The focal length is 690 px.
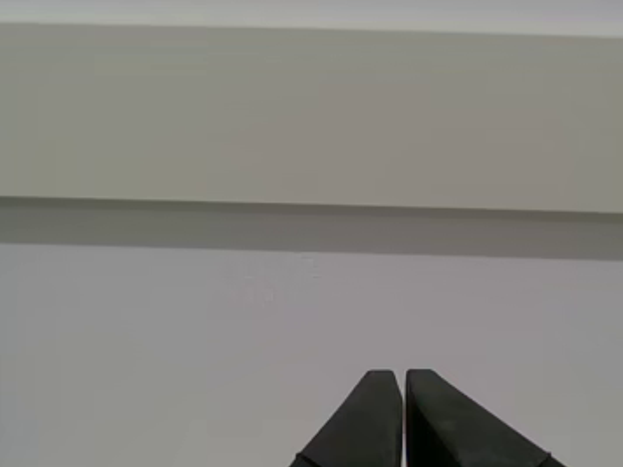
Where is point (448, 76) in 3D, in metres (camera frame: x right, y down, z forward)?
(0.093, -0.106, 0.474)

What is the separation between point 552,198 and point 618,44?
4.39 inches

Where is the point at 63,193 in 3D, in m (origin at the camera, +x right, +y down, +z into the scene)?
(-0.180, -0.028, 0.508)

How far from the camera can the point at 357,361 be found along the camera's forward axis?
0.582 meters

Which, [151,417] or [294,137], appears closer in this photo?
[294,137]

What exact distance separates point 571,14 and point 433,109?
128mm

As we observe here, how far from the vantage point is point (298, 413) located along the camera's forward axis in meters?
0.594

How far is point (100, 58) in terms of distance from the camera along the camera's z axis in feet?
1.568

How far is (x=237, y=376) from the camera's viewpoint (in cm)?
58.8

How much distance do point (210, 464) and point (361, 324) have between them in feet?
0.620

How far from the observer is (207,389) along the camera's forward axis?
591mm

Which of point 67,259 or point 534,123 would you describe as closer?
point 534,123

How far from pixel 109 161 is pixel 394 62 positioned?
21.2cm

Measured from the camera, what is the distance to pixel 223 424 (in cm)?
59.8

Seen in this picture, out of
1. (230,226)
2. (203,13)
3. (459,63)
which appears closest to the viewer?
(459,63)

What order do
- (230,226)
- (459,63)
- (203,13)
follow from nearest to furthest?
1. (459,63)
2. (203,13)
3. (230,226)

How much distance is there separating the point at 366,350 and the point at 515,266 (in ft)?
0.465

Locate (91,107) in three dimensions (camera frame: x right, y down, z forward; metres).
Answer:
(-0.152, -0.086, 0.488)

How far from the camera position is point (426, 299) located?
567 mm

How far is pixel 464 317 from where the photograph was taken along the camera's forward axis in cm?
56.9

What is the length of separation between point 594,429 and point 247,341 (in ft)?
1.031

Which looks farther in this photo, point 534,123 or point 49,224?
point 49,224

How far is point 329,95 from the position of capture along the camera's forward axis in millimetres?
480
